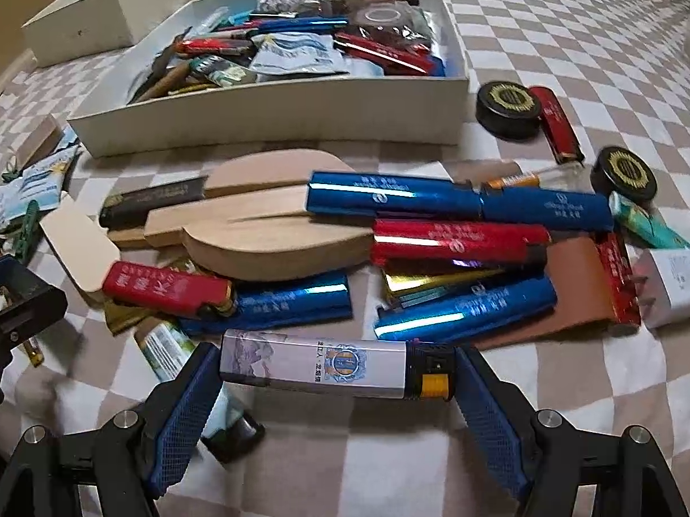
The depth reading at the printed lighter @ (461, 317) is 0.132 m.
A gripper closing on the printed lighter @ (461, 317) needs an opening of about 0.018 m.
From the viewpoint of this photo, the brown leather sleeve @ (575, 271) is 0.135 m away.
